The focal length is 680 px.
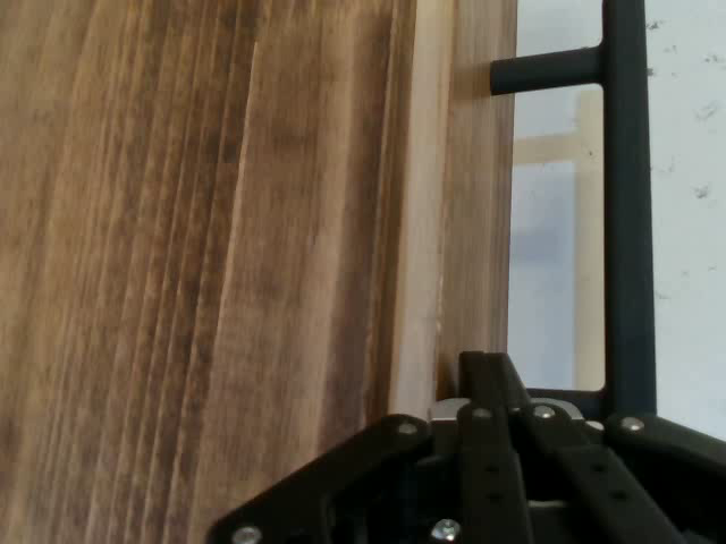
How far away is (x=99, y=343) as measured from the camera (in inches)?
8.52

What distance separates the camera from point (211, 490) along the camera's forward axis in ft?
0.610

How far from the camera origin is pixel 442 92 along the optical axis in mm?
213

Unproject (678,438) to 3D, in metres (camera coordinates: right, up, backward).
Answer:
(0.057, -0.030, -0.126)

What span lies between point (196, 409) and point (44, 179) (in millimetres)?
112

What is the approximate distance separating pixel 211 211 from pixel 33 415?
86 millimetres

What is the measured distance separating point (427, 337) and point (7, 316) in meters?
0.146

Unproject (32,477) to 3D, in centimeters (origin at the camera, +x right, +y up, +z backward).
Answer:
(-10.1, -6.3, -21.3)

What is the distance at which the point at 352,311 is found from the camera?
0.187 m

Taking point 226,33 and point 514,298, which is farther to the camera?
point 514,298

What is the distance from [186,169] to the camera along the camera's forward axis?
22.2cm

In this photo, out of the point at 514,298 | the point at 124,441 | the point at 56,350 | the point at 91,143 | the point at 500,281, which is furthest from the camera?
the point at 514,298

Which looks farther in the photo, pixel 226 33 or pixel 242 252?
pixel 226 33

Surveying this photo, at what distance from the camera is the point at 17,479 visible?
0.215 m

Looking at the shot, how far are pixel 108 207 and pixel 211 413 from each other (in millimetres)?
84

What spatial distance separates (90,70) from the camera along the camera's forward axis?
0.837 ft

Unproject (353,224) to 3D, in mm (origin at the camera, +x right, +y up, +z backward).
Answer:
(-3, 13, -193)

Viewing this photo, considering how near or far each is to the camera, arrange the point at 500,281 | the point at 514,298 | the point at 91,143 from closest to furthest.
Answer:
the point at 91,143
the point at 500,281
the point at 514,298

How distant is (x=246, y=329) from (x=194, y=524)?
0.054m

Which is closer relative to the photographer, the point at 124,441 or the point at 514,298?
the point at 124,441

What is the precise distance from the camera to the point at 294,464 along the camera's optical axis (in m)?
0.179

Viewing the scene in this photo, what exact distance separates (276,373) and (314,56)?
99 millimetres

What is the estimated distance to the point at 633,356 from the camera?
21.5 centimetres
